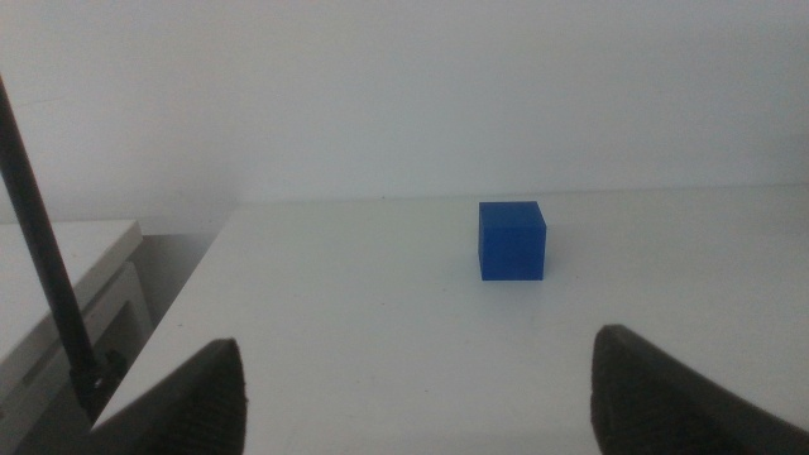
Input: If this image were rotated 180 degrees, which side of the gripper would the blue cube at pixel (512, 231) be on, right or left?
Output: Left.
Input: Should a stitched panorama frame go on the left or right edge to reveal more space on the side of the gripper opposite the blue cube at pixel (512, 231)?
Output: Left.
